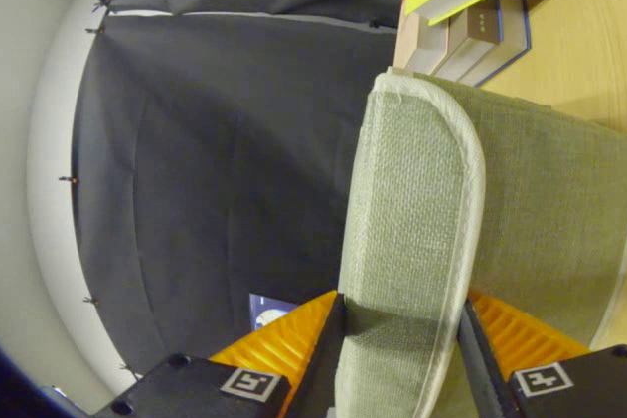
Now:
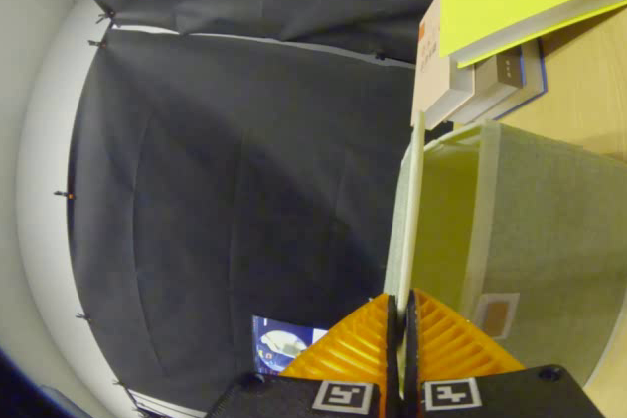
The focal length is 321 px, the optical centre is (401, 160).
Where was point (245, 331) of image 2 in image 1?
[244, 310]
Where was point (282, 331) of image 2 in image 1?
[276, 310]
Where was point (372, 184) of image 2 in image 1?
hidden
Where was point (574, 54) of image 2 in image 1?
[559, 4]
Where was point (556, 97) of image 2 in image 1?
[540, 54]
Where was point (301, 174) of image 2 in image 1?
[296, 148]
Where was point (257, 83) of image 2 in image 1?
[250, 58]
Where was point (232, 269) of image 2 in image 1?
[230, 246]
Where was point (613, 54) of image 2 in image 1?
[603, 1]
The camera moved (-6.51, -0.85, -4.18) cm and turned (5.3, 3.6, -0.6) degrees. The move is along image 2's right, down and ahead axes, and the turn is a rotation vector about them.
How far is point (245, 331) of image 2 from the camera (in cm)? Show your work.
In image 1: (244, 310)
Lens distortion: too large to triangulate
Depth by eye: about 83.7 cm
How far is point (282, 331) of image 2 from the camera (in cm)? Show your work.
In image 1: (276, 310)
Lens distortion: too large to triangulate
Depth by eye: about 80.8 cm
